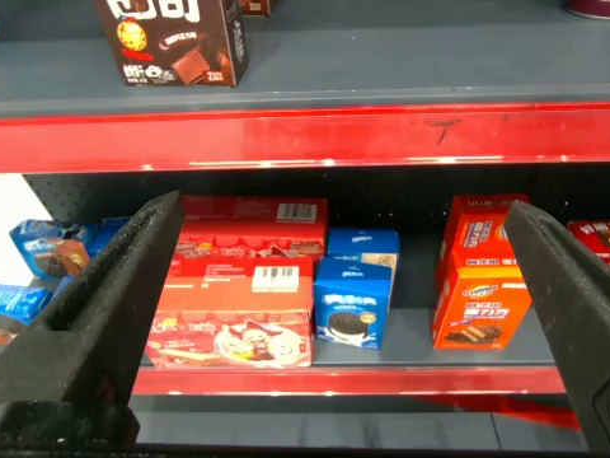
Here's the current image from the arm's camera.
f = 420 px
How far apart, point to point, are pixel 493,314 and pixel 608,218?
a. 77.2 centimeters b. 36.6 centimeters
b. 36.6 centimeters
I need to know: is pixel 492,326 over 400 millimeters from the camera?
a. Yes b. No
a. Yes
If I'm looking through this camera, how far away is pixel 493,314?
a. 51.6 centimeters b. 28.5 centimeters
a. 51.6 centimeters
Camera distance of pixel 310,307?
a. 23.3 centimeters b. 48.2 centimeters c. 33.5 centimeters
b. 48.2 centimeters
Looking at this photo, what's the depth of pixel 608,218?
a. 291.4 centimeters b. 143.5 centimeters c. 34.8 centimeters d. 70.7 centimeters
d. 70.7 centimeters
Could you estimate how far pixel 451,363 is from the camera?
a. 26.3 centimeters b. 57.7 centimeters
b. 57.7 centimeters
